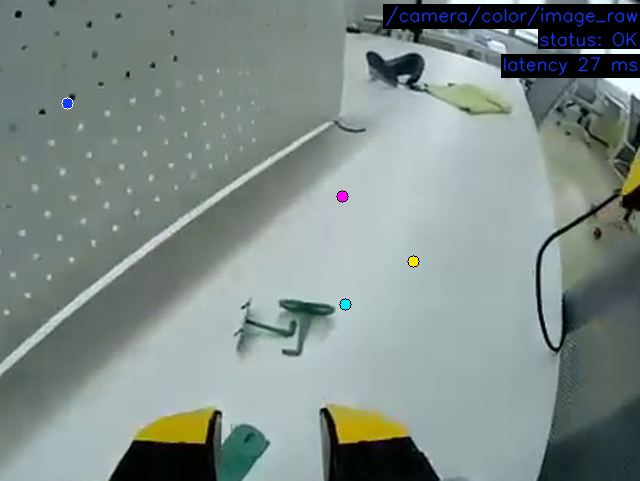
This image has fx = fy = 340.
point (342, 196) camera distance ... 0.402 metres.
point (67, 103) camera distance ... 0.173 metres.
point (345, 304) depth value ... 0.284 metres.
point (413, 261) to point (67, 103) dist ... 0.336 metres.
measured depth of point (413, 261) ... 0.330 metres.
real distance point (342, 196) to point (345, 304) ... 0.159 metres.
